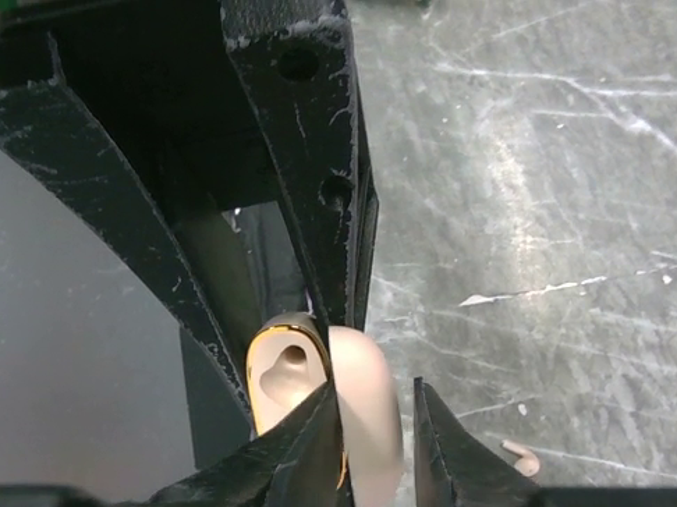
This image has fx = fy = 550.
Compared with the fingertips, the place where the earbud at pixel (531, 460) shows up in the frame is lower.
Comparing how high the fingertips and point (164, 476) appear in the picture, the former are higher.
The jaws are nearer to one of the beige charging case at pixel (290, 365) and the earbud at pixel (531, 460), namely the beige charging case.
